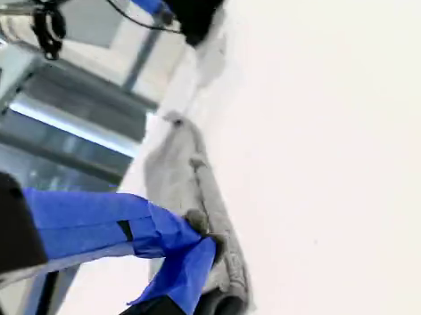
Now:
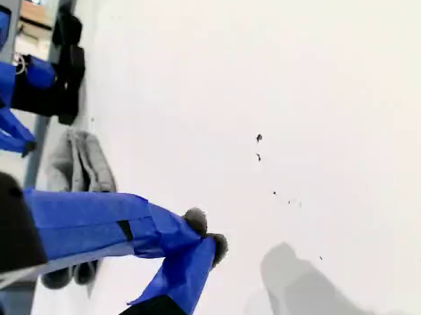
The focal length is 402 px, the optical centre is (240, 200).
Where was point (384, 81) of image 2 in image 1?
out of view
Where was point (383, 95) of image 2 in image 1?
out of view
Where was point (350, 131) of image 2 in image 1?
out of view
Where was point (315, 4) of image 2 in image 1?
out of view
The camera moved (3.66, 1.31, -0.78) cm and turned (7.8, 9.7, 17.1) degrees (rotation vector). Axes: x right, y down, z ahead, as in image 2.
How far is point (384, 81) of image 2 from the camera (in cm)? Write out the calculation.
Match in image 1: out of view, so can't triangulate
Depth by eye ≈ 11.5 cm
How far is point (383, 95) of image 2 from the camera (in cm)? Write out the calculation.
Match in image 1: out of view, so can't triangulate
Depth by eye ≈ 11.5 cm
